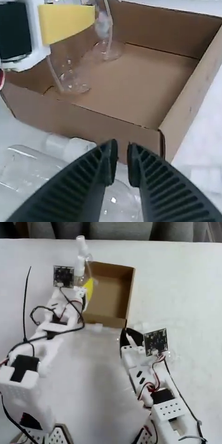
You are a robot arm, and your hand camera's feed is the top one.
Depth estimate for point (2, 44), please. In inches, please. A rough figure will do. 7 in.
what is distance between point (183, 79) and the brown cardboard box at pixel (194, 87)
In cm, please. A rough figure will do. 9 cm.
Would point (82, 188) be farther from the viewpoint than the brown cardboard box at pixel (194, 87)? No.
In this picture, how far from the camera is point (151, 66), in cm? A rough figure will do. 32 cm.
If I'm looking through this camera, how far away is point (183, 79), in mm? 295 mm.
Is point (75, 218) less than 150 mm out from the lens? Yes.
